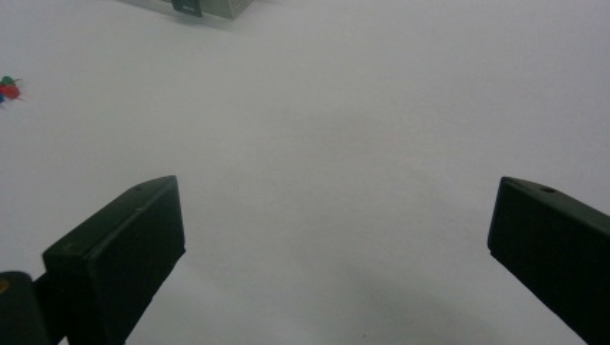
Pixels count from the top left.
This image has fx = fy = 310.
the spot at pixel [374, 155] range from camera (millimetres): 178
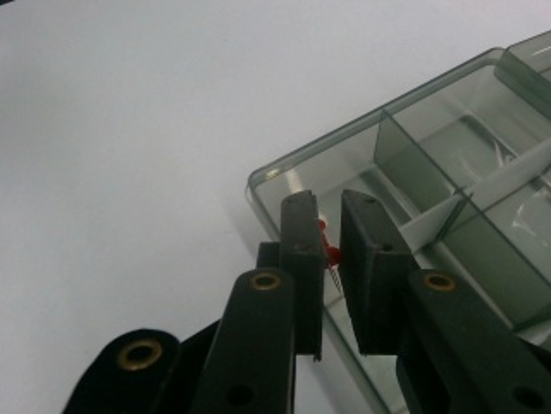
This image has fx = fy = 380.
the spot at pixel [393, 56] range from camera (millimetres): 220
